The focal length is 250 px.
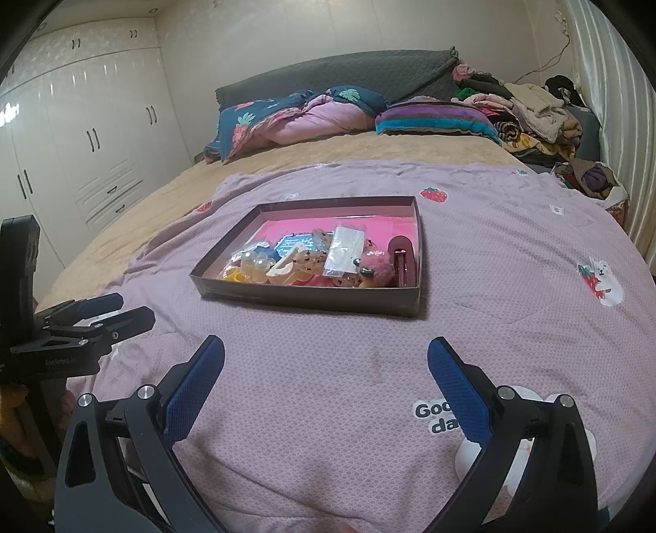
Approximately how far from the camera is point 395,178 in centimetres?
55.5

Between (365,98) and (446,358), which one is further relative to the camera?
(365,98)

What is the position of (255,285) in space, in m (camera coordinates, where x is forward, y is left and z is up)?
(0.281, 0.081, -0.018)

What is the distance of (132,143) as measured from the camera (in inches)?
66.10

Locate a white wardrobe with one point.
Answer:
[82,135]

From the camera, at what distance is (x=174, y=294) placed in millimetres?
355

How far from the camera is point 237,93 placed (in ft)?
5.909

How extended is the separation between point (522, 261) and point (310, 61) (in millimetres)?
2241

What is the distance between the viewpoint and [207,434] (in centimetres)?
17.4

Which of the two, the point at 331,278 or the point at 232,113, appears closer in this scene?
the point at 331,278

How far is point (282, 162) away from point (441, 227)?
762 millimetres

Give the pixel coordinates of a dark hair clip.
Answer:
(400, 260)

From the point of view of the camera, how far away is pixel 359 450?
0.155 m

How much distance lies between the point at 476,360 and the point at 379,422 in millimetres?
103

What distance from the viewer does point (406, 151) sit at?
30.86 inches

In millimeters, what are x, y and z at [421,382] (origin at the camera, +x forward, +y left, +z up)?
(189, -82, -97)

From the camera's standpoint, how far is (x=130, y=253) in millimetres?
568

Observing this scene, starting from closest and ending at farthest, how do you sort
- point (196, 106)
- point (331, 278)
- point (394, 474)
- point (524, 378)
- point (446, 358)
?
point (446, 358), point (394, 474), point (524, 378), point (331, 278), point (196, 106)

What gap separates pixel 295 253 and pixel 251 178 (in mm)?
505
